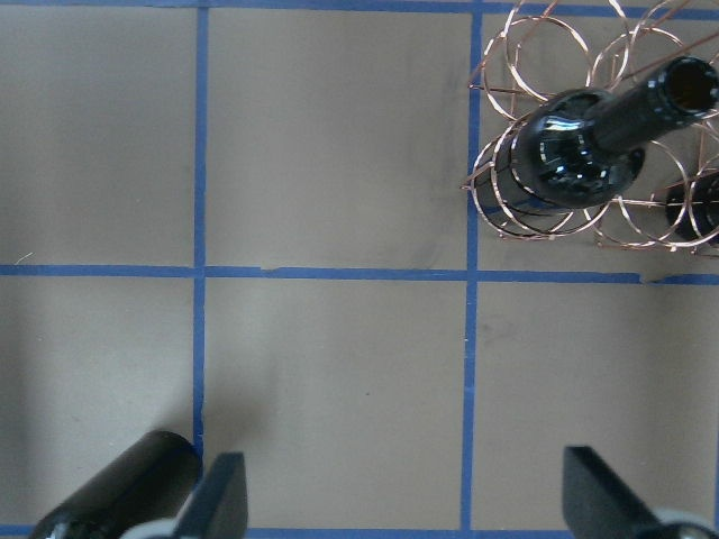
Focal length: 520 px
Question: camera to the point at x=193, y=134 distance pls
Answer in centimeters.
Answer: about 46.4 cm

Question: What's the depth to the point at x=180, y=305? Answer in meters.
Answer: about 0.469 m

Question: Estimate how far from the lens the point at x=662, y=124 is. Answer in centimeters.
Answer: about 22.6 cm

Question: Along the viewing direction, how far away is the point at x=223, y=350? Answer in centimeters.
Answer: about 47.1 cm

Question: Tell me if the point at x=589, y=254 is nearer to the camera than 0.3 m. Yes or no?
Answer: no

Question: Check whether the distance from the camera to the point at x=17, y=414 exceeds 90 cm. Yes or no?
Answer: no

